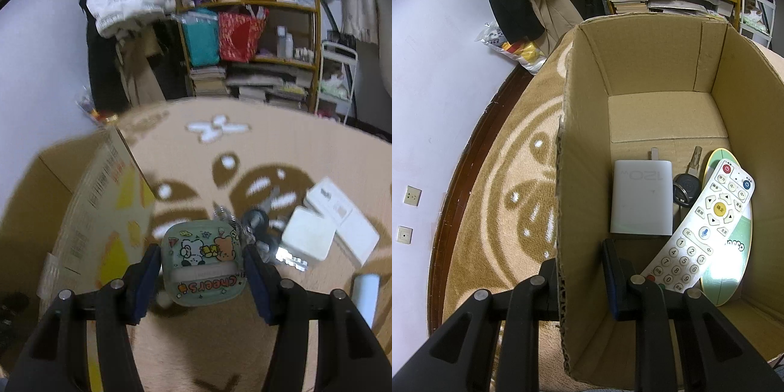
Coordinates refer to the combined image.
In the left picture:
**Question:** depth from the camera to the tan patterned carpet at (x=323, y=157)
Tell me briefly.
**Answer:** 230 mm, roughly.

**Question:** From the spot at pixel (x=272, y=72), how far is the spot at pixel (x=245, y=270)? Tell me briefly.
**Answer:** About 1023 mm.

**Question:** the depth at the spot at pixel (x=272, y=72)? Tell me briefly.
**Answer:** Approximately 760 mm.

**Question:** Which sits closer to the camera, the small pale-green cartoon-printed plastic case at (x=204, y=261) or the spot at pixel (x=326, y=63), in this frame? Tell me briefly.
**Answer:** The small pale-green cartoon-printed plastic case at (x=204, y=261).

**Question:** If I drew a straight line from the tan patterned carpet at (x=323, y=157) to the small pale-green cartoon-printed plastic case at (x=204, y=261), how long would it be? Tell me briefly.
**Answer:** I'd say 246 mm.

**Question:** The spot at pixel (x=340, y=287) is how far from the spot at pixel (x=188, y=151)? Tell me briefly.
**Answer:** Somewhere around 265 mm.

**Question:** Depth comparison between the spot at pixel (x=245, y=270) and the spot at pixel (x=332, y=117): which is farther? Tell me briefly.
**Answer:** It would be the spot at pixel (x=332, y=117).

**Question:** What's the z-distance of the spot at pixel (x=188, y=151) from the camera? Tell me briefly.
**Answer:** Roughly 273 mm from the viewpoint.

